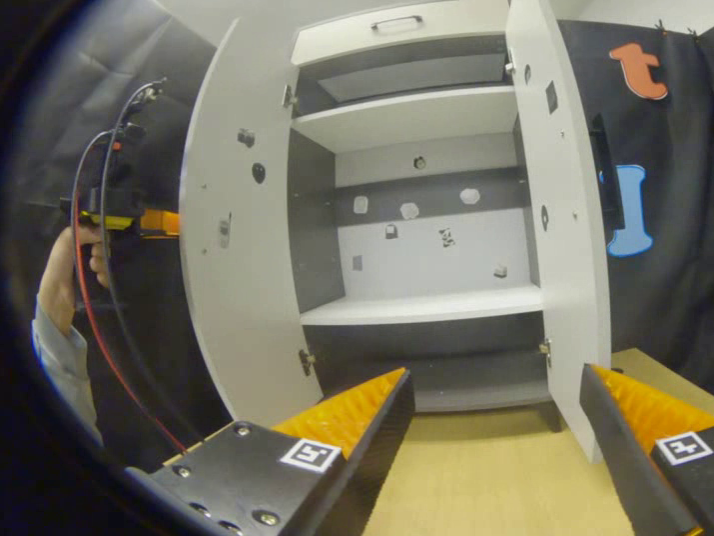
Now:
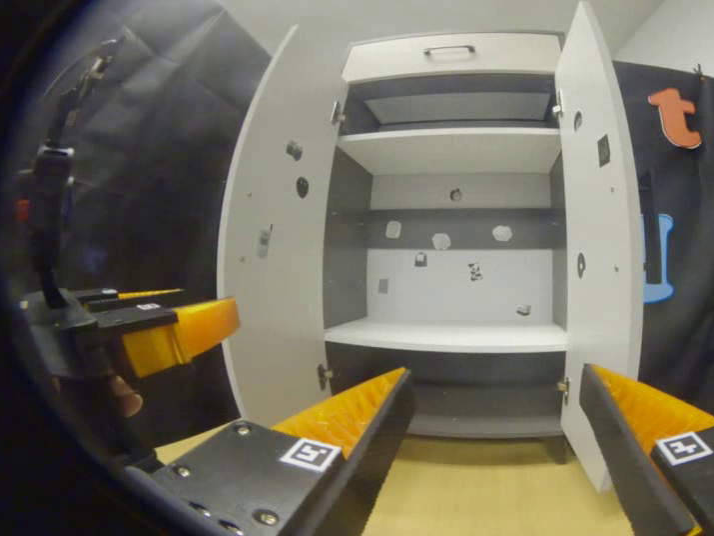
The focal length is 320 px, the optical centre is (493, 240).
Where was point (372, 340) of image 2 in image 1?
[351, 318]
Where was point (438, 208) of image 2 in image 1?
[404, 178]
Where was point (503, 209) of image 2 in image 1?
[469, 172]
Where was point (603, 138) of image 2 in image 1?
[550, 85]
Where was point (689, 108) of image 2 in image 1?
[652, 61]
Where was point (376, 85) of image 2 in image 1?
[327, 64]
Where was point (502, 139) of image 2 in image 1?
[455, 102]
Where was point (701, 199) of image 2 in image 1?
[672, 149]
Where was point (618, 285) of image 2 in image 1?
[580, 234]
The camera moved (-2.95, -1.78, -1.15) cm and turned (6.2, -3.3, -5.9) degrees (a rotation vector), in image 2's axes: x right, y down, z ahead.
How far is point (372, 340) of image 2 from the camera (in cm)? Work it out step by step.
Same point in image 1: (351, 318)
Lens distortion: too large to triangulate
Depth by eye ≈ 52.1 cm
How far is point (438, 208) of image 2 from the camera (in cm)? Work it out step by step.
Same point in image 1: (404, 178)
Lens distortion: too large to triangulate
Depth by eye ≈ 84.9 cm
